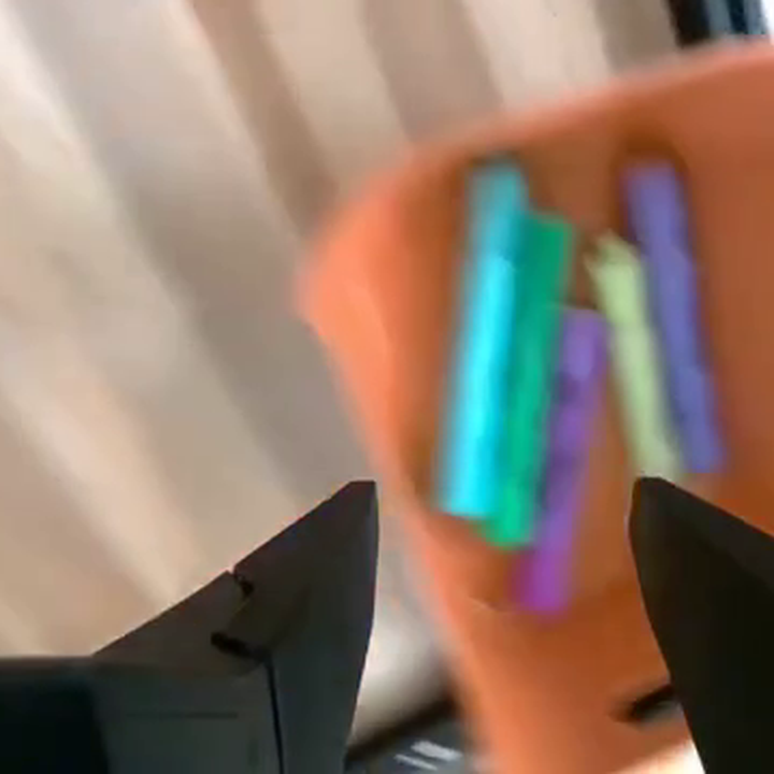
Horizontally in the image, the pale yellow-green marker seen at (613, 267) is, relative to the light blue marker seen at (469, 476), to the right.
Side of the green marker seen at (547, 244) the gripper is on (as seen in the image): left
With respect to the purple marker seen at (547, 572), the fingertips show up on the left side of the frame.
The answer for where the pale yellow-green marker seen at (613, 267) is vertically in the image relative to the purple marker seen at (547, 572) is up.
